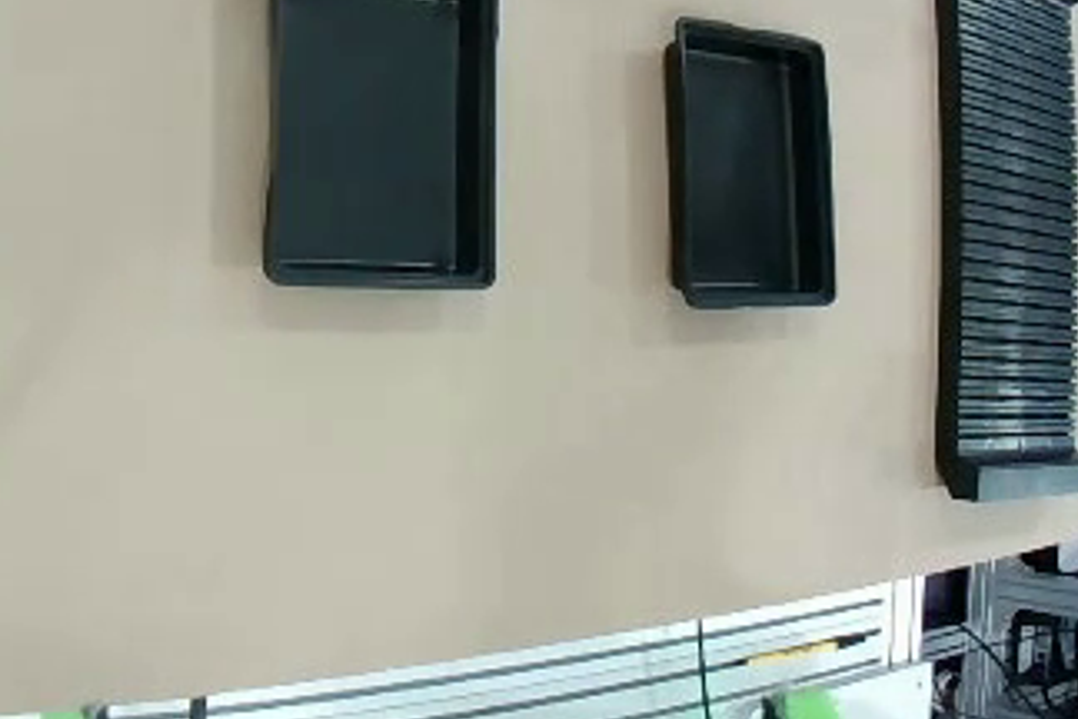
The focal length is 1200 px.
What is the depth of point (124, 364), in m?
0.615
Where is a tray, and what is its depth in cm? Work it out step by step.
Pixel: (384, 41)
Edges: (270, 112), (493, 117)
Size in pixels = sqrt((493 - 270)^2 + (117 - 112)^2) = 223 px
Physical size ≈ 13.1 cm
Depth = focal length * physical size / size in pixels = 1200 * 13.1 / 223 = 70.5 cm
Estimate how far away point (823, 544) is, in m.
0.856
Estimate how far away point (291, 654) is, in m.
0.660
